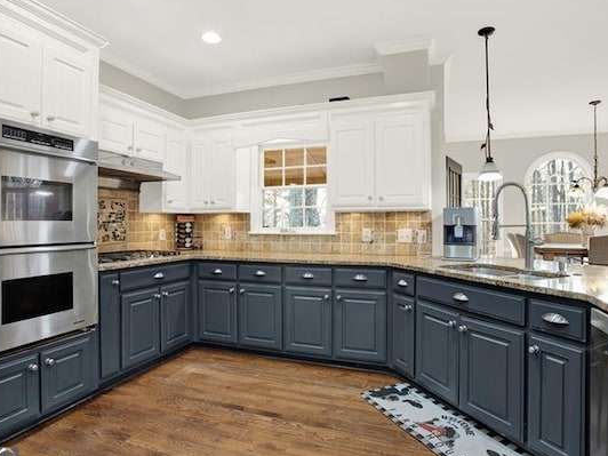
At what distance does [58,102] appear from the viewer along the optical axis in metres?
2.46

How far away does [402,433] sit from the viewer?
2.21 m

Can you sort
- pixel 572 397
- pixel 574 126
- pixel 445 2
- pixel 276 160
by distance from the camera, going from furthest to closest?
pixel 574 126 → pixel 276 160 → pixel 445 2 → pixel 572 397

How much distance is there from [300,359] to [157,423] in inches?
52.7

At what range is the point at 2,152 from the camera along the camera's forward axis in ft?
6.91

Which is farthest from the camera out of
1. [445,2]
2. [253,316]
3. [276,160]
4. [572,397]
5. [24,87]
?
[276,160]

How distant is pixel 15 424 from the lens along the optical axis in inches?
85.6

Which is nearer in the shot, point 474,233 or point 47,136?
point 47,136

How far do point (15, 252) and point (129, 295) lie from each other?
962mm

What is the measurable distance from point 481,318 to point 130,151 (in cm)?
317

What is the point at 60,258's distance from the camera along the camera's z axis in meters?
2.39

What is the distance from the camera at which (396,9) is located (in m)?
2.85

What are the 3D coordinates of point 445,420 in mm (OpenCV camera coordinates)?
(878, 1191, 2346)

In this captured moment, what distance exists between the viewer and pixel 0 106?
2.13m

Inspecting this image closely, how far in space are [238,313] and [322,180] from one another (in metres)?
1.62

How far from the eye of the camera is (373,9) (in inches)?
112

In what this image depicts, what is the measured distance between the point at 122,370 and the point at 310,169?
2541mm

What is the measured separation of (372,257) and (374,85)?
5.63 feet

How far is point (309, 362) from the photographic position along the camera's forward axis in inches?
132

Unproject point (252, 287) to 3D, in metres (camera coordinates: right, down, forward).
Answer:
(-0.47, 0.54, 3.48)

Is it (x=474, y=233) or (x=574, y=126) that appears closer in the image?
(x=474, y=233)

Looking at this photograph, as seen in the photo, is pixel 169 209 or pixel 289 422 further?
pixel 169 209

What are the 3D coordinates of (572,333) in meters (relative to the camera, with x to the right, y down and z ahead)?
(1.22, 0.48, 1.70)
